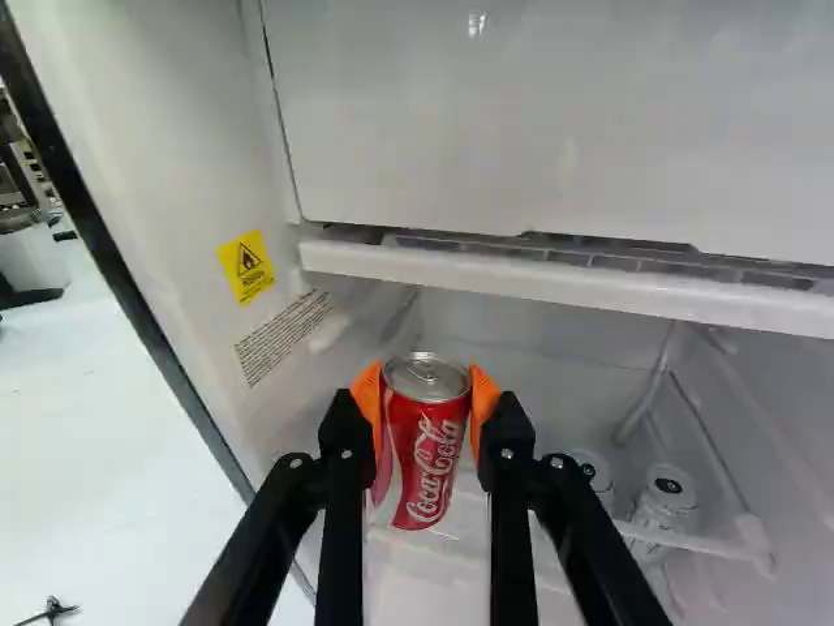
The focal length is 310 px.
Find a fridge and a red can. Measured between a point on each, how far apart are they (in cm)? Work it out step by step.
Fridge: at (566, 196), depth ≈ 14.1 cm
Red can: at (426, 398), depth ≈ 16.8 cm
Difference in the image plane ≈ 11.7 cm
Depth difference = 16.8 - 14.1 = 2.7 cm
Distance = sqrt(difference in the image plane^2 + depth difference^2) = sqrt(11.7^2 + 2.7^2) = 12.0 cm
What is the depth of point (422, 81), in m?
0.130
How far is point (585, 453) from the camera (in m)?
0.359
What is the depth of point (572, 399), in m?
0.524
